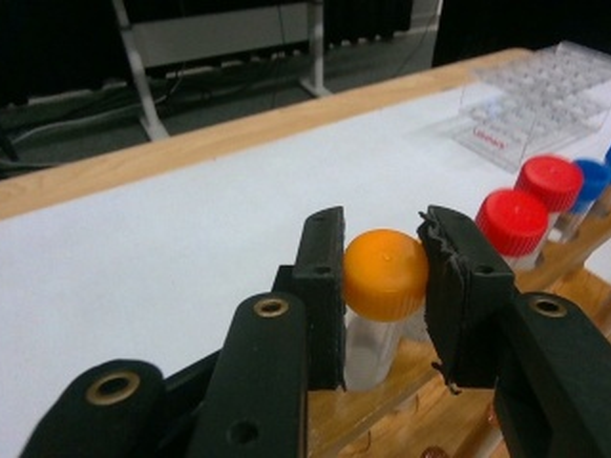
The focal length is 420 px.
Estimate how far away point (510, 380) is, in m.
0.07
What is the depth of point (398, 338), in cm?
10.3
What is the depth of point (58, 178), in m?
0.39
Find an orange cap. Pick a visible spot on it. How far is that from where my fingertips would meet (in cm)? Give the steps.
Where the fingertips would meet: pixel (381, 257), depth ≈ 11.4 cm
Orange cap: pixel (382, 258), depth ≈ 9.1 cm
Forward = object depth - fingertip depth = 9.1 - 11.4 = -2.3 cm
Right of the fingertips ≈ -0.1 cm
Down from the fingertips ≈ -0.1 cm
Total distance = √(forward² + right² + down²) = √((-2.3)² + (-0.1)² + (-0.1)²) = 2.3 cm
